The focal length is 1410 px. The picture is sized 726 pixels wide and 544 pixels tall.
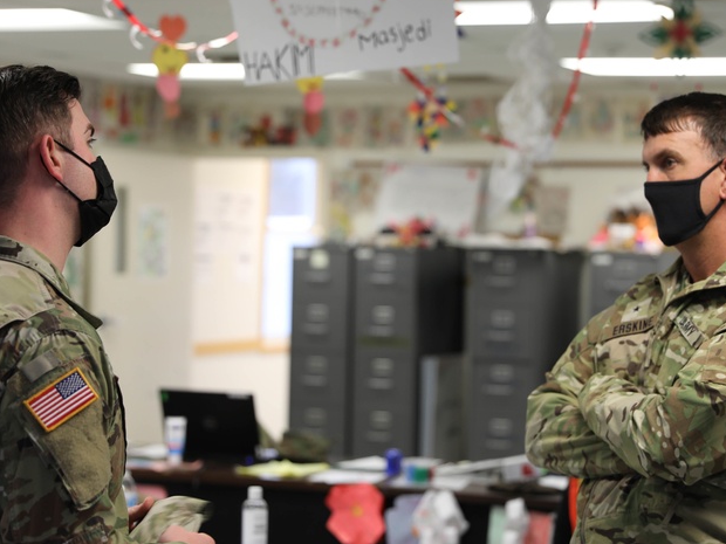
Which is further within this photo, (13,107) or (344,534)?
(344,534)

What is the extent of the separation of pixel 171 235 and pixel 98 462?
27.4 ft

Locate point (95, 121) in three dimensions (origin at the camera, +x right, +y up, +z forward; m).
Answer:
(-1.79, 1.01, 9.53)

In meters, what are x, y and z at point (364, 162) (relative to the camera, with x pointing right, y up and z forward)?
(0.01, 0.77, 9.82)

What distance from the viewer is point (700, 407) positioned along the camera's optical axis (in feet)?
7.66

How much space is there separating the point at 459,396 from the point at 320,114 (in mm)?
2220

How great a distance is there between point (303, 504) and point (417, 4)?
2.52 m

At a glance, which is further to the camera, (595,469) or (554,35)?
(554,35)

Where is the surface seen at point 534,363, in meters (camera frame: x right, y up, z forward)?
(1.05, -0.56, 8.61)

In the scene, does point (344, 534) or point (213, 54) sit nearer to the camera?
point (344, 534)

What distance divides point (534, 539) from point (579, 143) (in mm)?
4775

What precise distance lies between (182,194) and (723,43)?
466 cm

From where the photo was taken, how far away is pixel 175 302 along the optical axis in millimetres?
10304

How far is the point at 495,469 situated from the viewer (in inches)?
215

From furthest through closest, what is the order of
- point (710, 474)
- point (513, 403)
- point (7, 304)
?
point (513, 403) → point (710, 474) → point (7, 304)

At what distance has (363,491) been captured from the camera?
5.14 m

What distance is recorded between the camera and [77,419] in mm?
1871

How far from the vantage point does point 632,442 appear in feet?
7.93

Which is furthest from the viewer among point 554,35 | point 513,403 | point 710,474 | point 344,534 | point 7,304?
point 513,403

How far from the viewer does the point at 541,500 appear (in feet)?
16.1

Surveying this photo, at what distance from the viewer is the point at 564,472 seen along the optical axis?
2662 millimetres

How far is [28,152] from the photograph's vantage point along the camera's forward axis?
2.01 metres

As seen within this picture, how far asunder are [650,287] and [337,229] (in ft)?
23.1
